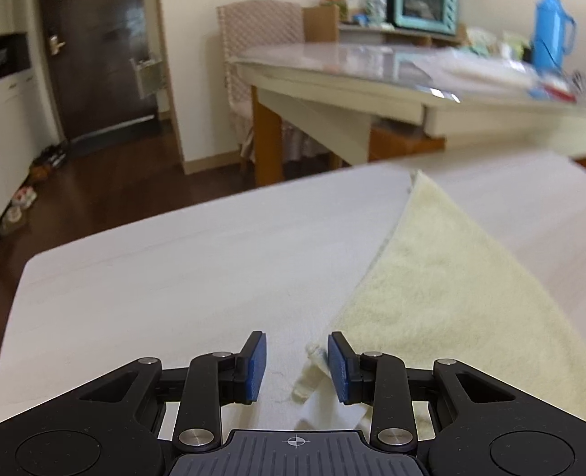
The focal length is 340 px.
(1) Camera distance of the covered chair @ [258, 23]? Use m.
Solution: I'd estimate 1.397 m.
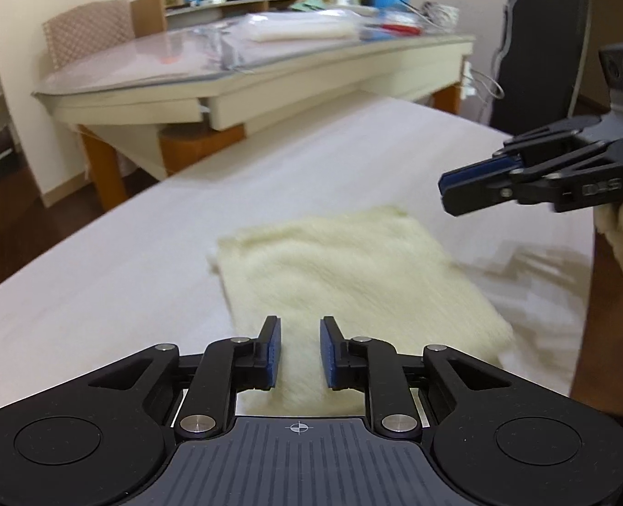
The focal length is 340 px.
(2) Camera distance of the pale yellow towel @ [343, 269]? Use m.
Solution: I'd estimate 0.213 m.
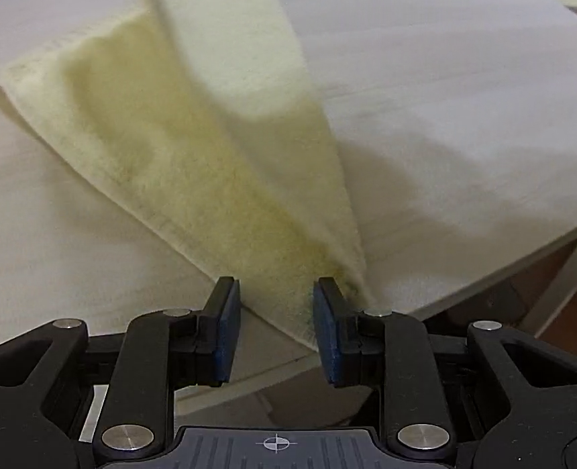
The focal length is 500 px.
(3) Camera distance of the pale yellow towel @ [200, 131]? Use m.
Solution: I'd estimate 0.233 m.
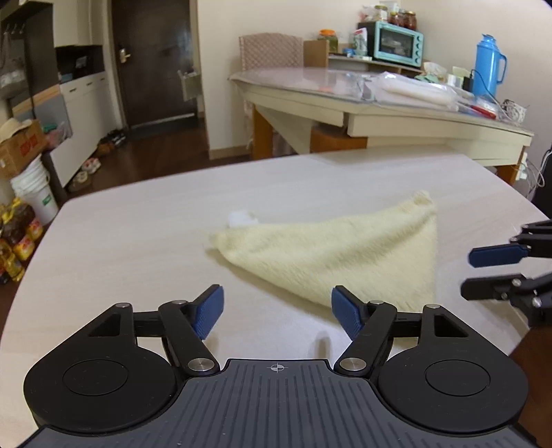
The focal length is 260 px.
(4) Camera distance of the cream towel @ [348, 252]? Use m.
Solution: I'd estimate 0.206 m.
